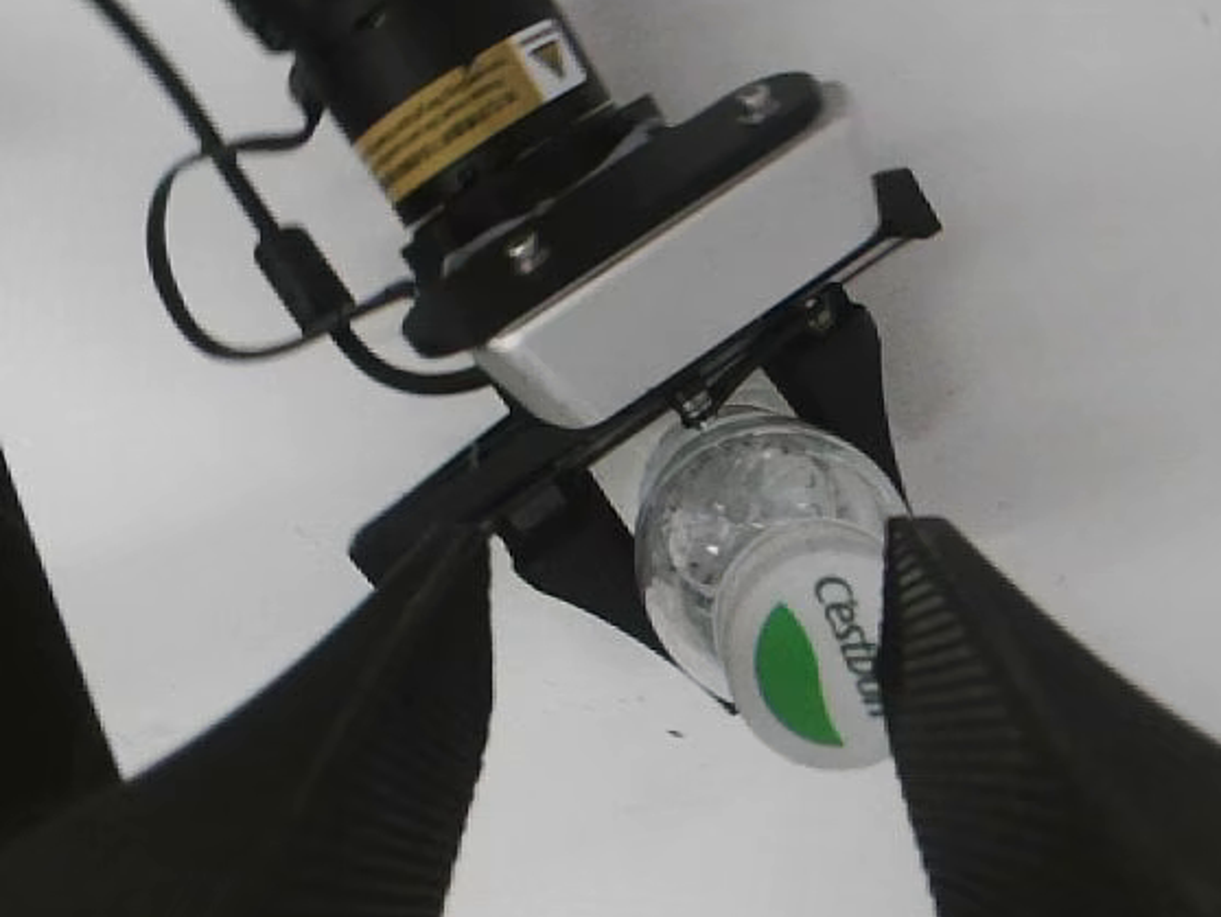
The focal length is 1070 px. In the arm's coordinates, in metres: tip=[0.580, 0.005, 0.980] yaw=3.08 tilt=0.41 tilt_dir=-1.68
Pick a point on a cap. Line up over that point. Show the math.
Cap: pixel (815, 662)
Where the gripper would land: (676, 494)
Error right in the image ≈ 0.017 m
Error up in the image ≈ -0.014 m
Image right, in the arm's axes = (cos(yaw), sin(yaw)) = (cos(3.08), sin(3.08)) = (-0.998, 0.062)
Image up, in the arm's axes = (-sin(yaw), cos(yaw)) = (-0.062, -0.998)
Move = error right · image right + error up · image up = 0.017 · (-0.998, 0.062) + (-0.014) · (-0.062, -0.998) = (-0.016, 0.015) m
Goal = tip + move = (0.580, 0.005) + (-0.016, 0.015) = (0.564, 0.020) m
Length of the move = √((-0.016)² + 0.015²) = 0.022 m
Already lined up (within 0.02 m)? 0.022 ≥ 0.02, so no
